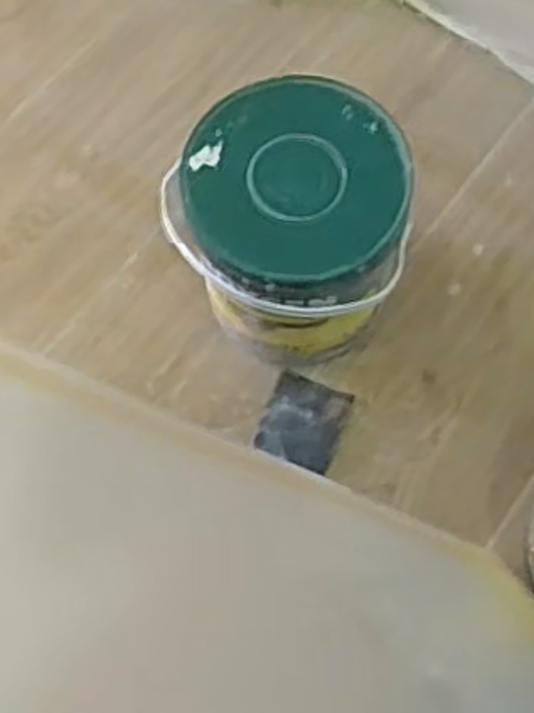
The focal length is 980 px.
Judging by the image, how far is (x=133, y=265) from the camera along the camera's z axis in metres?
0.929

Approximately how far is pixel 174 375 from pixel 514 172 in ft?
1.245

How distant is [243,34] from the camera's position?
0.995 meters

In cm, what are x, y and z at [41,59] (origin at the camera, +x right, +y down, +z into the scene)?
(-23.6, -30.9, 100.0)

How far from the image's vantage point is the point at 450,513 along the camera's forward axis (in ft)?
2.748

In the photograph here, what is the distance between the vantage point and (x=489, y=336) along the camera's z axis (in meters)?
0.892

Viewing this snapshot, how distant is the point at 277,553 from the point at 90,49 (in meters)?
0.701

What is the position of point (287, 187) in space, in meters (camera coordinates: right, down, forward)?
(0.015, -0.124, 0.716)

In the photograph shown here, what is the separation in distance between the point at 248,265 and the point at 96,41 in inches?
17.25

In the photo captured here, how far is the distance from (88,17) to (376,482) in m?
0.573

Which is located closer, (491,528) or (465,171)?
(491,528)

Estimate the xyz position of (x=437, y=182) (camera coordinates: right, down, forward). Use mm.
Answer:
(166, -169, 940)

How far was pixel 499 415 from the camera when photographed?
87.0 cm

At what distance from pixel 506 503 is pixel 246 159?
1.187 feet

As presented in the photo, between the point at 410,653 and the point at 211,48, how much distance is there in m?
0.707

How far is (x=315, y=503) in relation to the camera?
1.640 ft

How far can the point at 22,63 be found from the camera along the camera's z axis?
39.31 inches

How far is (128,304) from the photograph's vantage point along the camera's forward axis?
0.926 m

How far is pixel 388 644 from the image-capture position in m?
0.468
